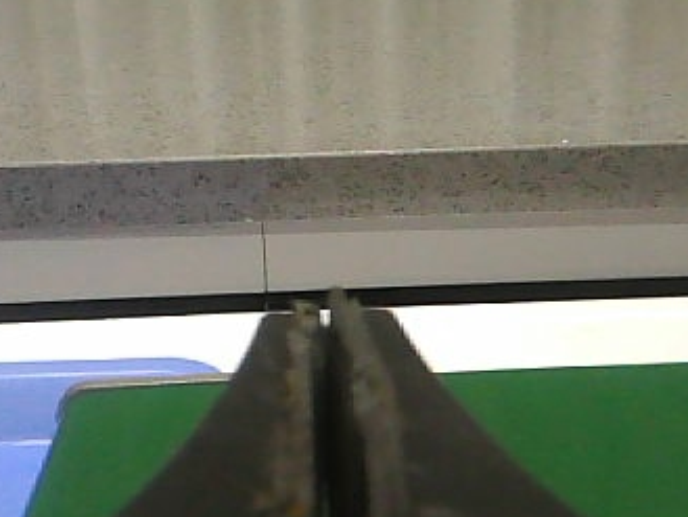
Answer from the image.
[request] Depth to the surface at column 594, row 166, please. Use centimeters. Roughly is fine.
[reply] 57 cm from the camera.
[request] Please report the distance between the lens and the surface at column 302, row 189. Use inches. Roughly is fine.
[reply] That's 23 in.
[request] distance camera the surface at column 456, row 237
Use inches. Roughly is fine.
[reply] Approximately 23 in.
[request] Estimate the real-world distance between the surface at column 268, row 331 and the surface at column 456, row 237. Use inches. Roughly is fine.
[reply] About 19 in.
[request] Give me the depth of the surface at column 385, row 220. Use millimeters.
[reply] It's 583 mm away.
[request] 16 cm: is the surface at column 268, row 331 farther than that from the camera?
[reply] no
